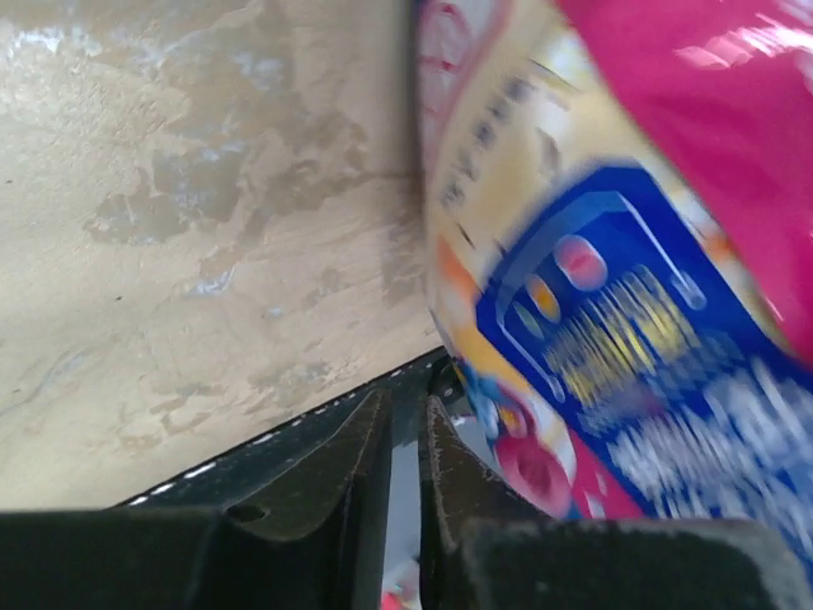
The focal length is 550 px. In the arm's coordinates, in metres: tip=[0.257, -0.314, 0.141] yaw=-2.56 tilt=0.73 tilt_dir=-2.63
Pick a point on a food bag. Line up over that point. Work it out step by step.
Food bag: at (700, 304)
Going straight down, the gripper lands at: (182, 168)
Offset right in the picture ≈ 0.065 m
Offset up in the picture ≈ 0.026 m, after correcting for the viewing angle (in raw pixels, the point is below the landing spot)
Picture right, in the arm's axes = (cos(yaw), sin(yaw)) = (cos(-2.56), sin(-2.56)) = (-0.836, -0.549)
Picture up, in the arm's axes = (-sin(yaw), cos(yaw)) = (0.549, -0.836)
Move = offset right × picture right + offset up × picture up = 0.065 × (-0.836, -0.549) + 0.026 × (0.549, -0.836) = (-0.040, -0.057) m
New position = tip + move = (0.257, -0.314) + (-0.040, -0.057) = (0.217, -0.371) m
Length of the move = √((-0.040)² + (-0.057)²) = 0.070 m
Lined up to begin with (within 0.02 m)? 0.070 ≥ 0.02, so no
